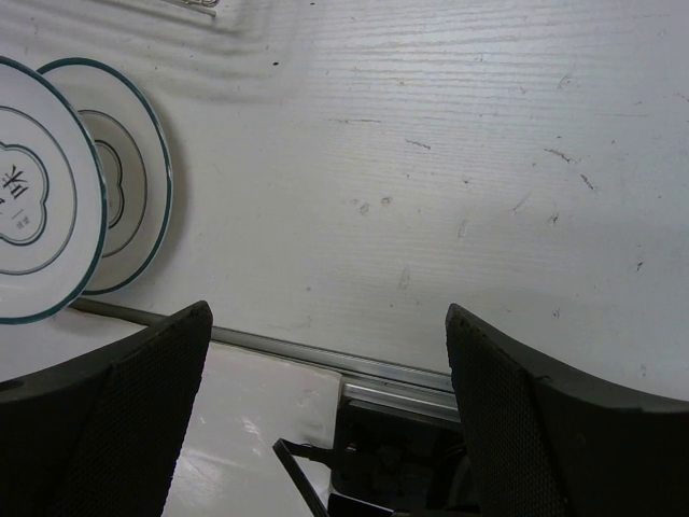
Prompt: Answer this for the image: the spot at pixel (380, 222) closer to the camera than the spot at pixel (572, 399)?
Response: No.

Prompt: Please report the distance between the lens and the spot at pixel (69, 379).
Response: 78 millimetres.

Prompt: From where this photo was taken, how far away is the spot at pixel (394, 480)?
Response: 291 millimetres.

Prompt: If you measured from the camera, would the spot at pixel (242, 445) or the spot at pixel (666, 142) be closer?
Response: The spot at pixel (666, 142).

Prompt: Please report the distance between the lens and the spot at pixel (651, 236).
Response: 227 millimetres.

